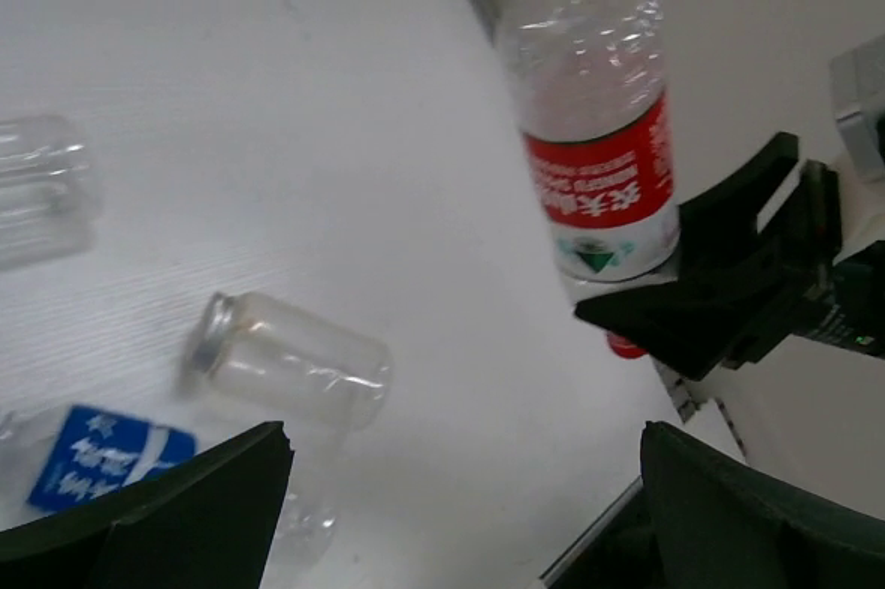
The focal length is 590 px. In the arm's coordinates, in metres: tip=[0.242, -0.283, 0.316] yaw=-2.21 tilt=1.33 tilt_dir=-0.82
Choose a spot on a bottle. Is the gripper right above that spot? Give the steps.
Bottle: at (582, 60)
Where the gripper would land: (196, 538)
Error right in the image ~ 0.040 m
Error up in the image ~ 0.141 m
Image right, in the arm's axes = (cos(yaw), sin(yaw)) = (cos(-2.21), sin(-2.21)) = (-0.597, -0.803)
Image up, in the arm's axes = (-sin(yaw), cos(yaw)) = (0.803, -0.597)
Move = error right * image right + error up * image up = 0.040 * (-0.597, -0.803) + 0.141 * (0.803, -0.597) = (0.089, -0.116) m
New position = tip + move = (0.242, -0.283) + (0.089, -0.116) = (0.331, -0.399) m
Distance to move = sqrt(0.089**2 + (-0.116)**2) = 0.146 m
Lined up (within 0.02 m)? 0.146 >= 0.02, so no
